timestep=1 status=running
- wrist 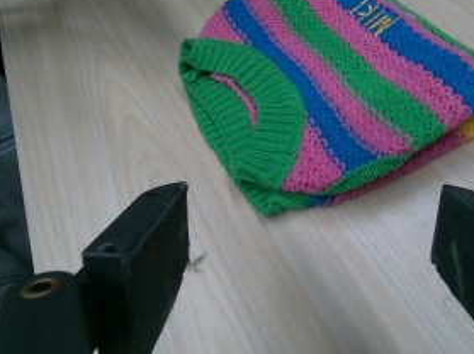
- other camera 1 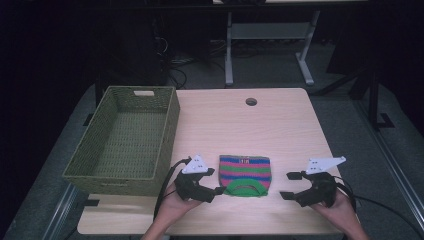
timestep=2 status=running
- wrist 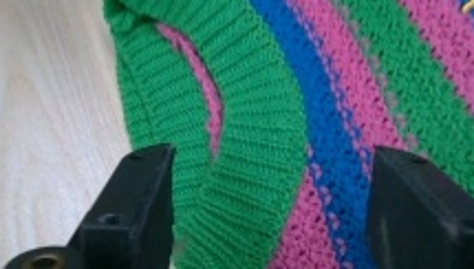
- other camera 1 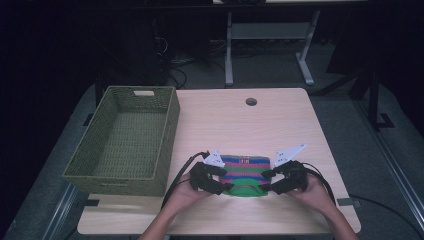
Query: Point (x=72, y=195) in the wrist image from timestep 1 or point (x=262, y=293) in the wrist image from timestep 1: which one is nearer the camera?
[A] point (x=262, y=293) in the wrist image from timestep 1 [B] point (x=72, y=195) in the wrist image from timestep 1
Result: [A]
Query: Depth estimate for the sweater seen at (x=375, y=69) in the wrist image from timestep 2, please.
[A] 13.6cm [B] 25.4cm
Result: [A]
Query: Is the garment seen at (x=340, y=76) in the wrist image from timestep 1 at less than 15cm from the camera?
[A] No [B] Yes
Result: [A]
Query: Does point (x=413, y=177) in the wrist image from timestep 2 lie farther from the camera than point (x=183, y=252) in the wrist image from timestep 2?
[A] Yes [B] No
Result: [B]
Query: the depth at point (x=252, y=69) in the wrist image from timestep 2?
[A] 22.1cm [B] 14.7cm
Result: [B]
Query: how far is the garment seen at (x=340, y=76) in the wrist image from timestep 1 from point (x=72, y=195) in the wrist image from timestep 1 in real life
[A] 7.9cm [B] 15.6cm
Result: [B]
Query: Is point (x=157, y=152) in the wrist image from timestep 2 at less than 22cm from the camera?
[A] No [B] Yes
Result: [B]
